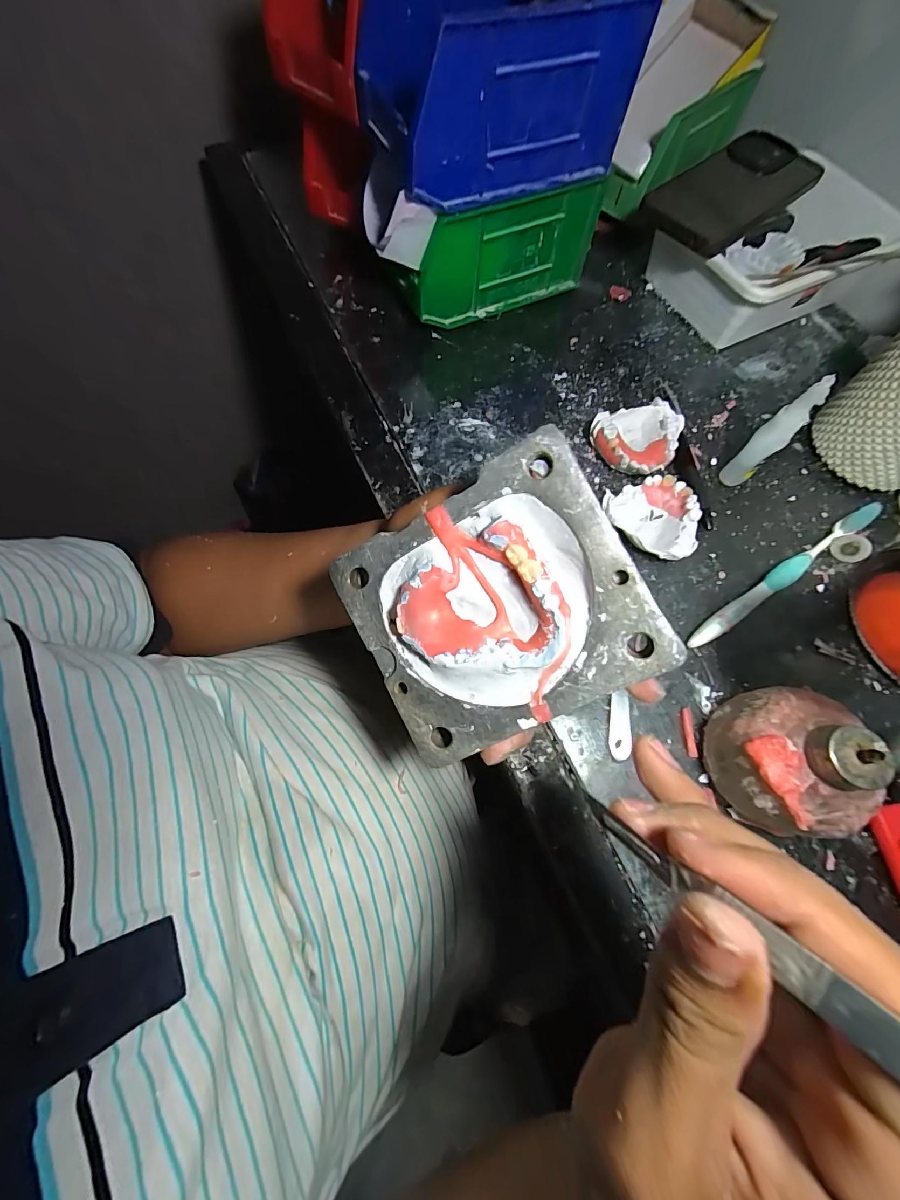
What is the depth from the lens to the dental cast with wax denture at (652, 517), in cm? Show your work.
Edges: (605, 513), (701, 513)
Physical size across the view ≈ 7.0 cm
Size in the image = 701 − 605 = 96 px
Focal length ≈ 420 px
Distance from the camera = focal length × physical size / size in the image = 420 × 7.0 / 96 = 30.6 cm
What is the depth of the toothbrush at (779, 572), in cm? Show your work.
Edges: (687, 648), (880, 503)
Physical size across the view ≈ 17.1 cm
Size in the image = √((880 − 687)² + (648 − 503)²) = 241 px
Distance from the camera = focal length × physical size / size in the image = 420 × 17.1 / 241 = 29.8 cm
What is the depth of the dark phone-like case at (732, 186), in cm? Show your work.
Edges: (667, 235), (800, 152)
Physical size across the view ≈ 13.1 cm
Size in the image = √((800 − 667)² + (235 − 152)²) = 157 px
Distance from the camera = focal length × physical size / size in the image = 420 × 13.1 / 157 = 35.0 cm
